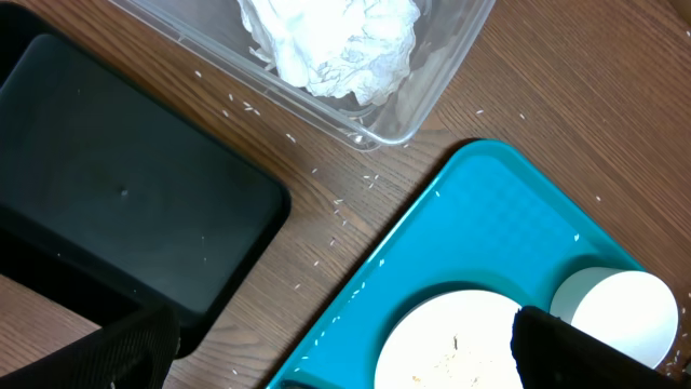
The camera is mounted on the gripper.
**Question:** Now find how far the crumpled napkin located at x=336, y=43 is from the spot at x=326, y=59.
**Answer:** My estimate is 16 millimeters.

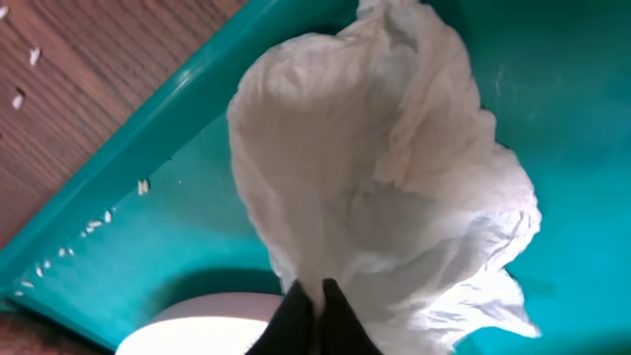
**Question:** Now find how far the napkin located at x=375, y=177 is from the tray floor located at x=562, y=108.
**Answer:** My estimate is 54 millimeters.

